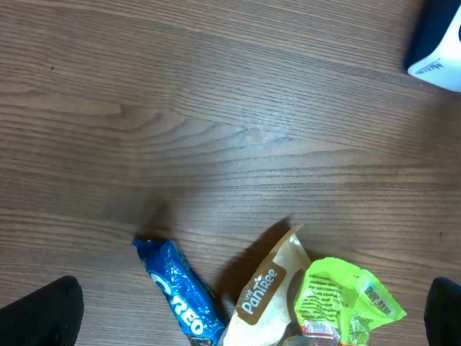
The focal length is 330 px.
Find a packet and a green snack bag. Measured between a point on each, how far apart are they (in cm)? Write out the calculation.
Packet: pixel (186, 291), depth: about 32.7 cm
Green snack bag: pixel (346, 304), depth: about 31.2 cm
Gap in the image plane: about 15.7 cm
Depth gap = 32.7 - 31.2 = 1.5 cm
Distance = sqrt(gap in the image plane^2 + depth gap^2) = sqrt(15.7^2 + 1.5^2) = 15.8 cm
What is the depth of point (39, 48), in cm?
31.7
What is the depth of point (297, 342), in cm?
32.4
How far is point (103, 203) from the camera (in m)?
0.345
